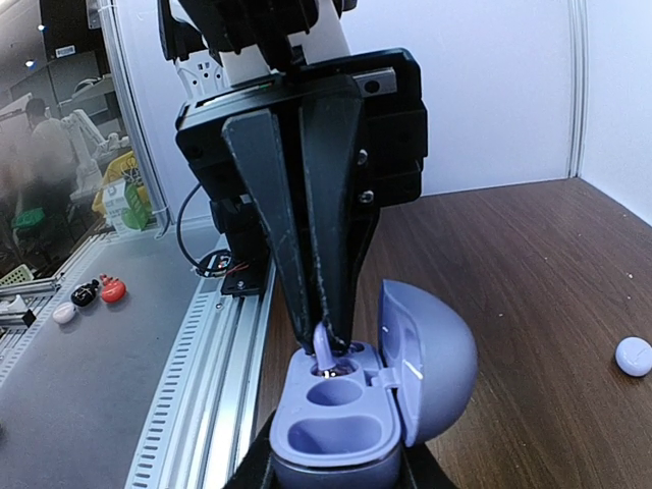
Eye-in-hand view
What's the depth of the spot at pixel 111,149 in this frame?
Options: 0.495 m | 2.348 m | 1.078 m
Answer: 1.078 m
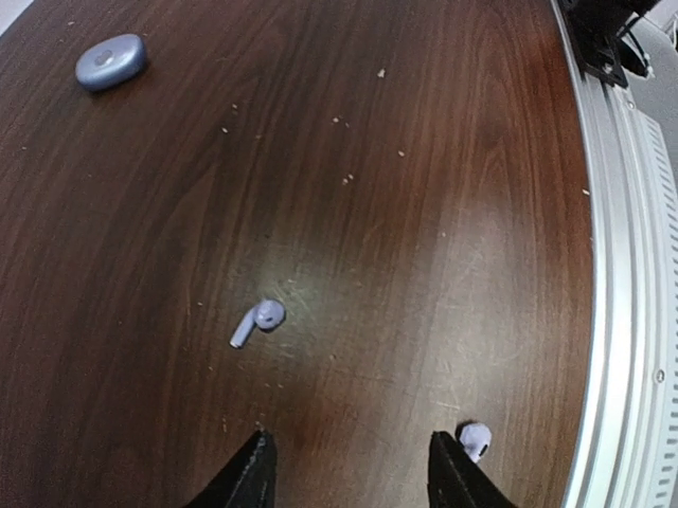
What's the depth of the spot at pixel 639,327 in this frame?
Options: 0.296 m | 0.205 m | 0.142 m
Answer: 0.205 m
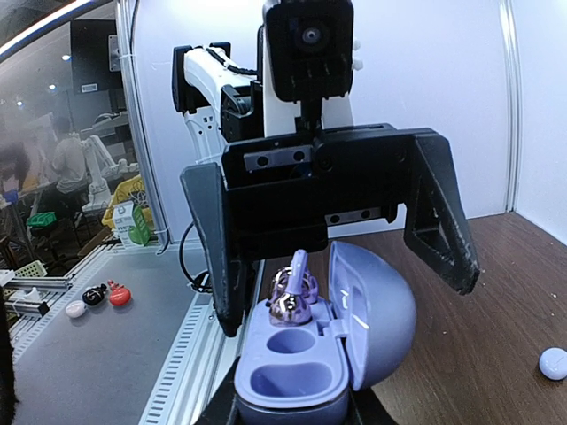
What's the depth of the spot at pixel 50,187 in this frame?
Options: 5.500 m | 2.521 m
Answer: 2.521 m
